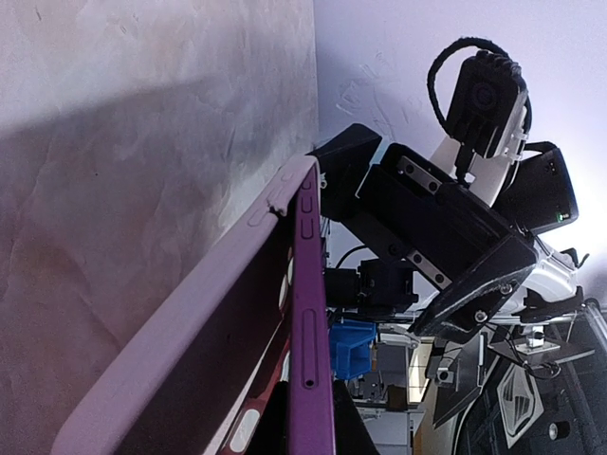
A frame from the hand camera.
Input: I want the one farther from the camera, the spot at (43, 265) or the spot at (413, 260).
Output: Looking at the spot at (43, 265) and the spot at (413, 260), the one further back is the spot at (413, 260).
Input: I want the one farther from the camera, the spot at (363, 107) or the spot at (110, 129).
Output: Looking at the spot at (363, 107) and the spot at (110, 129), the one further back is the spot at (363, 107).
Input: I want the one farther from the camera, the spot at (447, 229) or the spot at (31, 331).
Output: Looking at the spot at (447, 229) and the spot at (31, 331), the one further back is the spot at (447, 229).
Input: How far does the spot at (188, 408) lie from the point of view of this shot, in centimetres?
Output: From where the picture was taken, the spot at (188, 408) is about 6.5 centimeters away.
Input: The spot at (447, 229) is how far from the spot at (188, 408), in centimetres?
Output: A string stretched from the spot at (188, 408) to the spot at (447, 229) would measure 16.7 centimeters.
